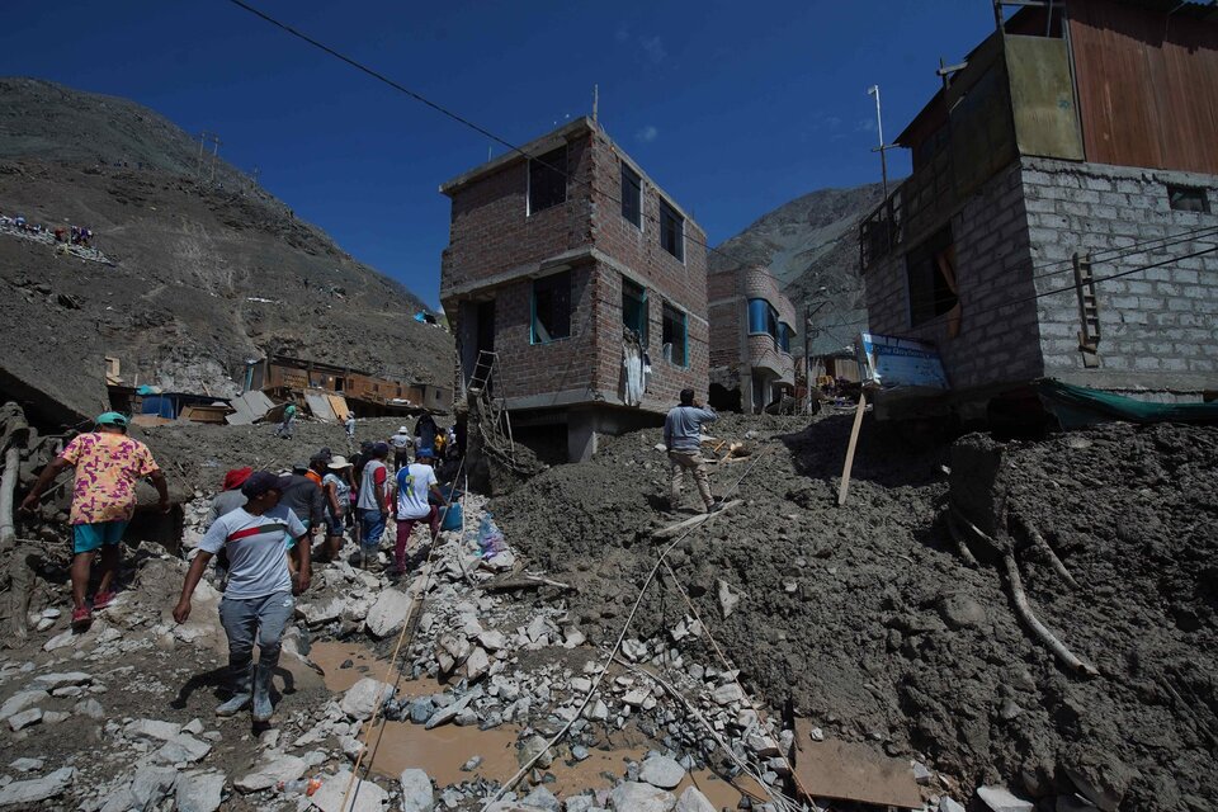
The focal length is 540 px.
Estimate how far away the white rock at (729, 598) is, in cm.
521.9
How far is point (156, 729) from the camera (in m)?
3.58
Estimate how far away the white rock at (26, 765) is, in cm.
311.9
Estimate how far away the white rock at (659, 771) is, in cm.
376.8
